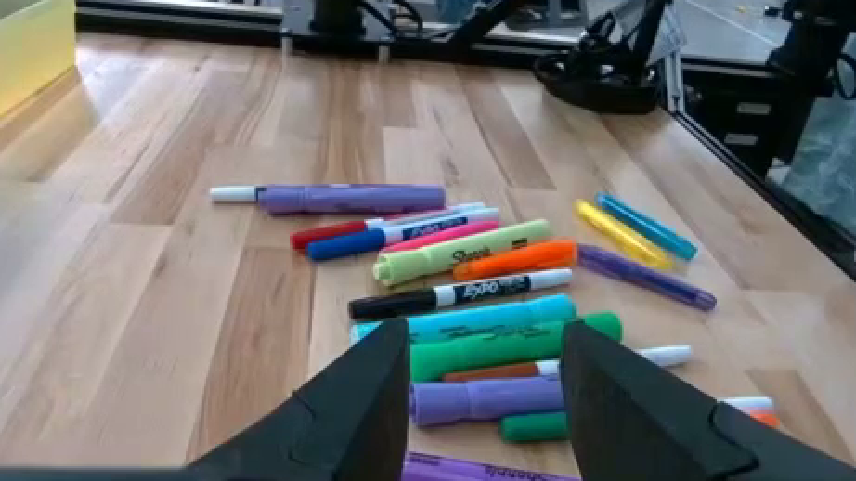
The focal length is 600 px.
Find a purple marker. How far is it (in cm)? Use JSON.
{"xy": [279, 197], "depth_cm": 39.4}
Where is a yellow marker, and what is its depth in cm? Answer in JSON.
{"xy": [637, 246], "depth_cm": 40.3}
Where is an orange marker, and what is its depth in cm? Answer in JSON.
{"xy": [552, 253], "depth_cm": 38.1}
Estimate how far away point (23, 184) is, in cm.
39.1
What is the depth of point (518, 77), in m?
0.712
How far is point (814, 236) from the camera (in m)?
0.462
